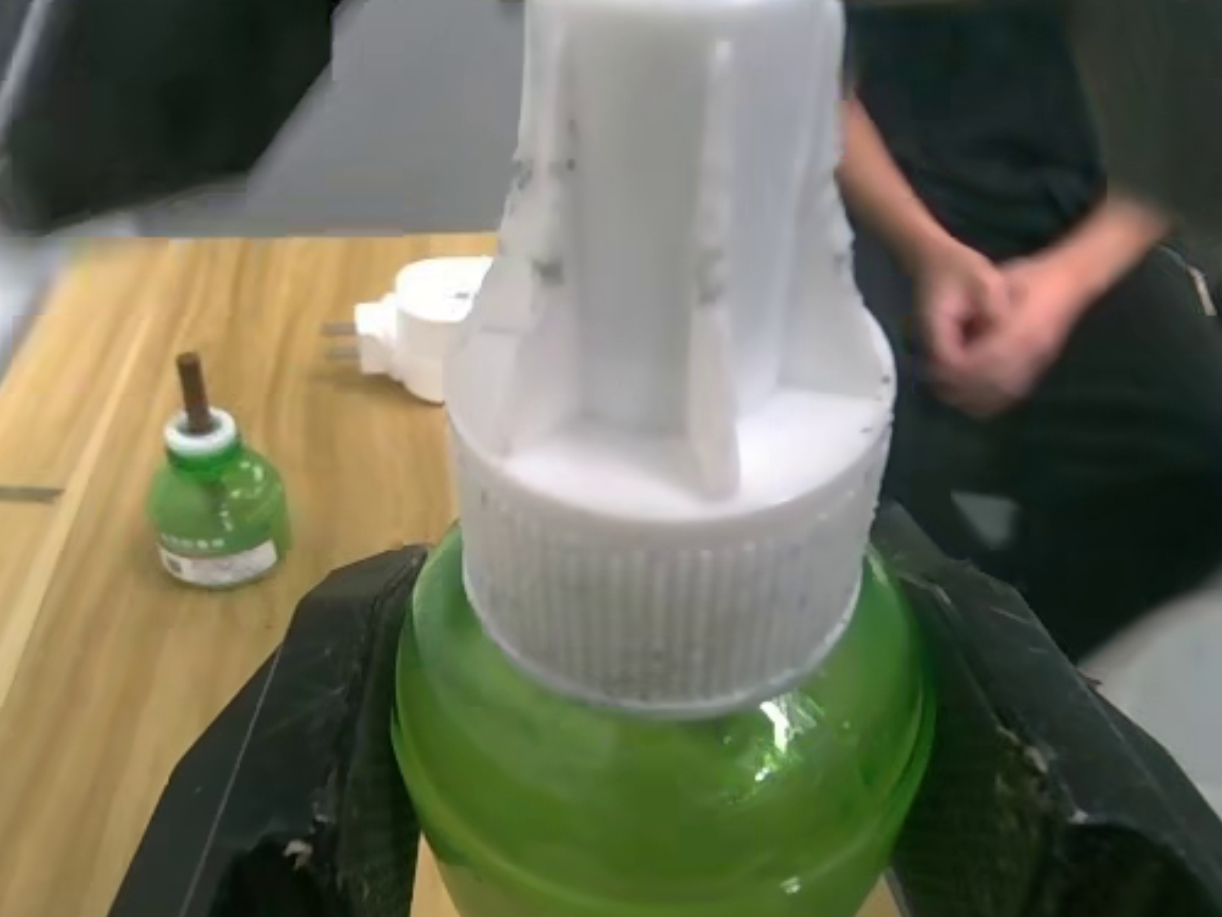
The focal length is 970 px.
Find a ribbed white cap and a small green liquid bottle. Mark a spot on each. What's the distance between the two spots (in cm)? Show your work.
Ribbed white cap: pixel (670, 382), depth ≈ 5.4 cm
Small green liquid bottle: pixel (213, 504), depth ≈ 30.4 cm
Offset in the image plane ≈ 11.4 cm
Depth offset = 30.4 - 5.4 = 25.0 cm
Straight-line distance = sqrt(offset in the image plane^2 + depth offset^2) = sqrt(11.4^2 + 25.0^2) = 27.5 cm
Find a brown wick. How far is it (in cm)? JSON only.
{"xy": [199, 414], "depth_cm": 29.9}
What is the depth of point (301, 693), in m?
0.067
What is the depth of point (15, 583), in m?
0.318
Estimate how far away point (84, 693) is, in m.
0.285
